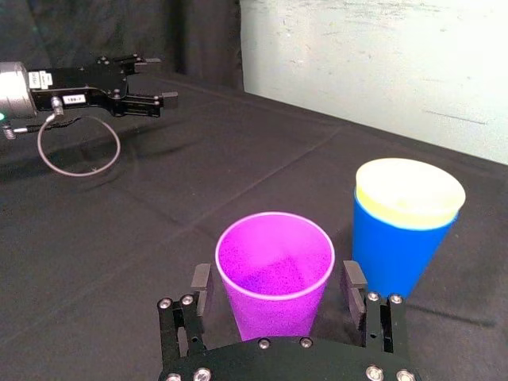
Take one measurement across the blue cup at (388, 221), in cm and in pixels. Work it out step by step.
Actual size ≈ 5.4 cm
Edges: (355, 205), (438, 245)
Apparent size = √((438 − 355)² + (245 − 205)²) = 92 px
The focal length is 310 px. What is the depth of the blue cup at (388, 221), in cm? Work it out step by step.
Distance from the camera = focal length × actual size / apparent size = 310 × 5.4 / 92 = 18.2 cm
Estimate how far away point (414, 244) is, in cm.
18.4
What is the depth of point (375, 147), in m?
0.437
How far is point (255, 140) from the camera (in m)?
0.467
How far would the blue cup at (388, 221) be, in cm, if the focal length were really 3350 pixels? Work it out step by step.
Distance from the camera = focal length × actual size / apparent size = 3350 × 5.4 / 92 = 196.6 cm
